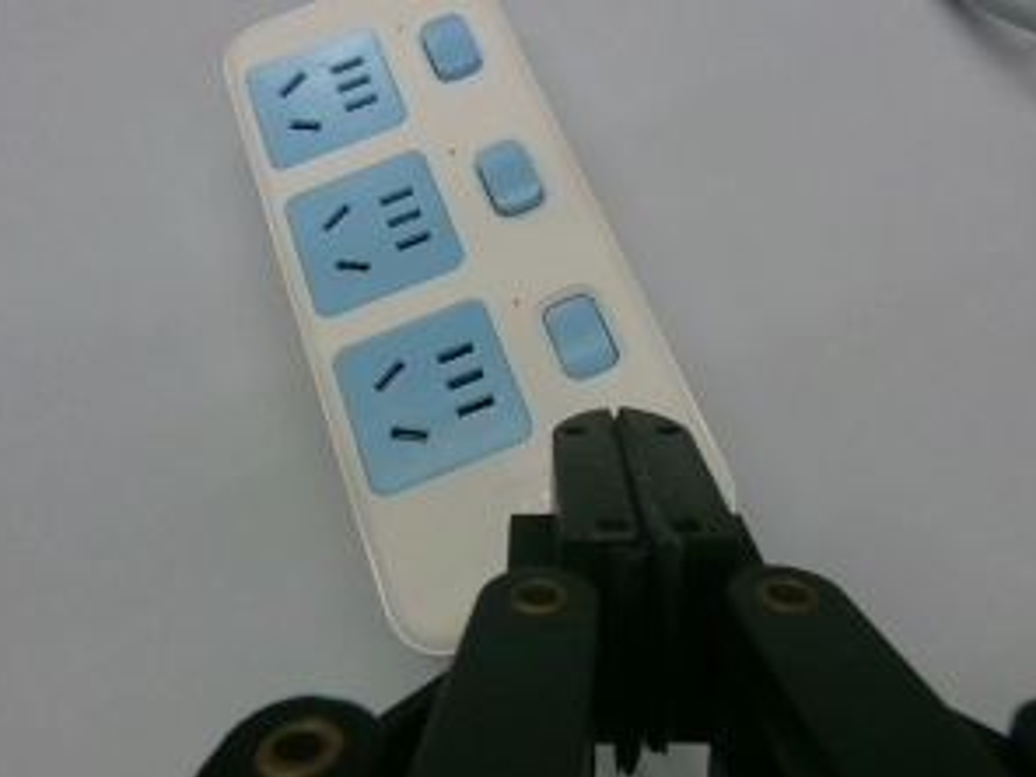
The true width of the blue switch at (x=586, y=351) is 1 centimetre.
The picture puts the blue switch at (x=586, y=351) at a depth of 15 centimetres.
